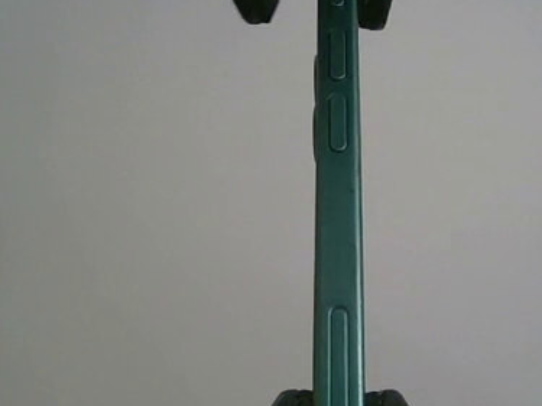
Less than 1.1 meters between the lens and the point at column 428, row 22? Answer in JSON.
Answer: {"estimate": true}
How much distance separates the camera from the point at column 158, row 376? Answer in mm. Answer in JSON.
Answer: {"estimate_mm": 548}
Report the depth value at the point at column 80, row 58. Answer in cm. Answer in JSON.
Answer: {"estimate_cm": 50.6}
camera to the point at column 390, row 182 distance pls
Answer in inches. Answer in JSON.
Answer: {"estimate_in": 21.8}
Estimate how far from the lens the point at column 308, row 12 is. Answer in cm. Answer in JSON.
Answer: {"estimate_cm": 52.4}
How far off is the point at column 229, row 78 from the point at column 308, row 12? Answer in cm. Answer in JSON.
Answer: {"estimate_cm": 9.5}
